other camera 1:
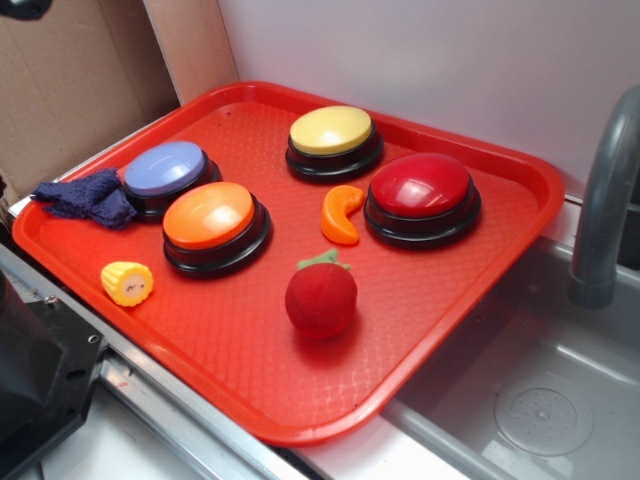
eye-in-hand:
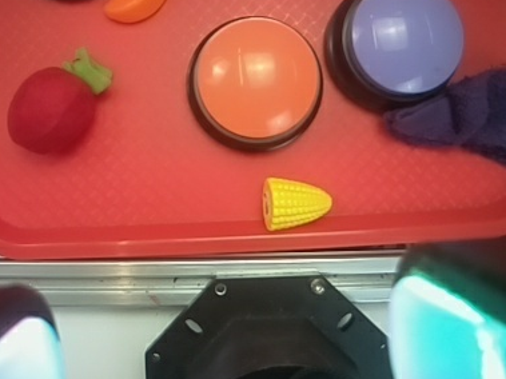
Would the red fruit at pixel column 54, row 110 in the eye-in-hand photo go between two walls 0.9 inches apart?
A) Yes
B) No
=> B) No
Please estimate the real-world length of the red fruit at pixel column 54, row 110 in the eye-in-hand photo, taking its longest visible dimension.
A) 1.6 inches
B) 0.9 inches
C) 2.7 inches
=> C) 2.7 inches
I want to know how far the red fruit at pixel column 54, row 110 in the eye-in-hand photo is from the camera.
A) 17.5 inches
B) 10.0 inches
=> B) 10.0 inches
